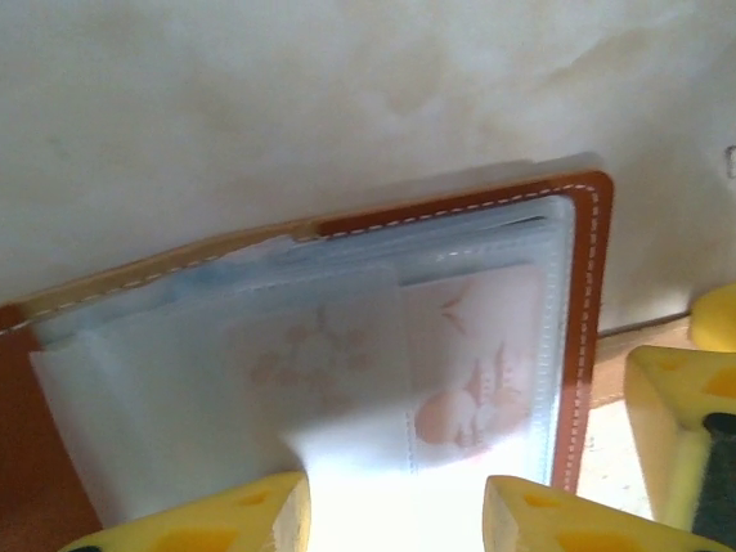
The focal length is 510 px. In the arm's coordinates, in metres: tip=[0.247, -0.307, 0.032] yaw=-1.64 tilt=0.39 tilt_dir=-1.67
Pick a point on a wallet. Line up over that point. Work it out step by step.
Wallet: at (398, 353)
Spot straight below the gripper: (376, 460)
Error right in the image: about 0.005 m
Error up in the image: about 0.023 m
Image right, in the arm's axes = (cos(yaw), sin(yaw)) = (cos(-1.64), sin(-1.64)) = (-0.069, -0.998)
Image up, in the arm's axes = (-sin(yaw), cos(yaw)) = (0.998, -0.069)
Move = error right * image right + error up * image up = 0.005 * (-0.069, -0.998) + 0.023 * (0.998, -0.069) = (0.023, -0.007) m
New position = tip + move = (0.247, -0.307) + (0.023, -0.007) = (0.270, -0.314) m
Distance to move = sqrt(0.023^2 + (-0.007)^2) = 0.024 m
Lined up already (within 0.02 m)? 0.024 >= 0.02, so no
